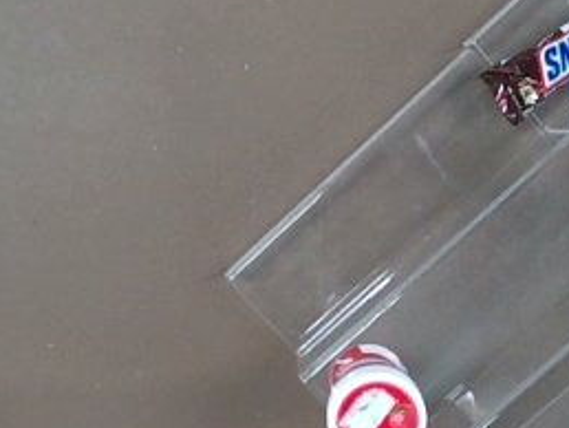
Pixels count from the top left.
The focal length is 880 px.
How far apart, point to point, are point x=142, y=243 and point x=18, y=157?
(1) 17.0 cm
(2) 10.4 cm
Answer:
2
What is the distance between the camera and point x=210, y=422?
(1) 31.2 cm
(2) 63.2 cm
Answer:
2
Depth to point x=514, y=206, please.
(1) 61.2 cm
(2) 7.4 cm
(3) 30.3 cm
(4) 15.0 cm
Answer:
1
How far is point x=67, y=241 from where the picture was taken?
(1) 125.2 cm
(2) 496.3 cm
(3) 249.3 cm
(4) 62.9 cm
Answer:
4
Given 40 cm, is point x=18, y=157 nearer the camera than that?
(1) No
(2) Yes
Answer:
1
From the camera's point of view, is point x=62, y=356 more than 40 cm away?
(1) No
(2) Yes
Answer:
2
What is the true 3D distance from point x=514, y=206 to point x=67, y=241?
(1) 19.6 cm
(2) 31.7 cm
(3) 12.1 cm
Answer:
2
